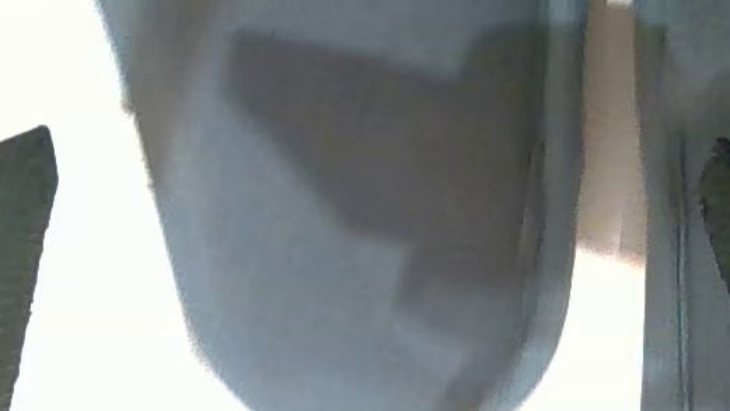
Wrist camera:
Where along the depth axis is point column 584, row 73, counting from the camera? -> 16 centimeters
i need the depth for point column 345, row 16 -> 15 centimeters
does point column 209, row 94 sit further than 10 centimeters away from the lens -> yep
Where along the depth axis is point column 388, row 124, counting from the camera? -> 16 centimeters
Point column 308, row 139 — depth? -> 16 centimeters
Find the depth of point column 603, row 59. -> 16 centimeters
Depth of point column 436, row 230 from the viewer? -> 17 centimeters
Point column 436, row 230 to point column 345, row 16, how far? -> 4 centimeters
